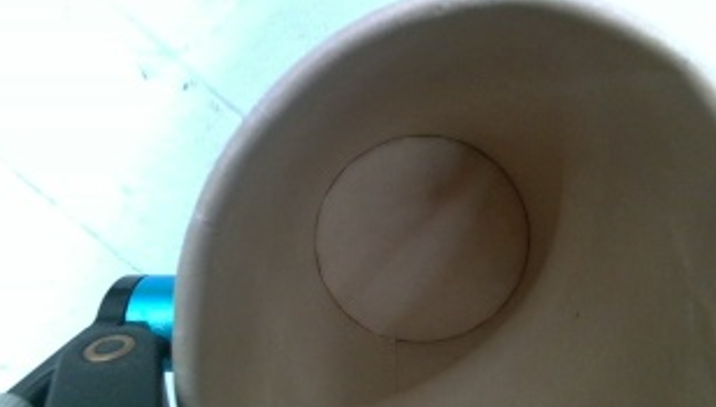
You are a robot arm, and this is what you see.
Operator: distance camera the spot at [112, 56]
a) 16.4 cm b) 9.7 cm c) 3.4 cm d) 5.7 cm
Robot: a)
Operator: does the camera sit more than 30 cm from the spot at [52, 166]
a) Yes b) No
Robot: b)
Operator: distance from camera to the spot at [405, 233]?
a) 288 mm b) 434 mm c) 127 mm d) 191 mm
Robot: c)
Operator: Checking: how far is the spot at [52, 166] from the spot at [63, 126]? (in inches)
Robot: 0.5 in.
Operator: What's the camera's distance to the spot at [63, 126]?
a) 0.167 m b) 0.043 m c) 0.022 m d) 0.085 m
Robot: a)
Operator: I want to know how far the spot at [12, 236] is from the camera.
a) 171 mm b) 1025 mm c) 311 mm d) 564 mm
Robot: a)
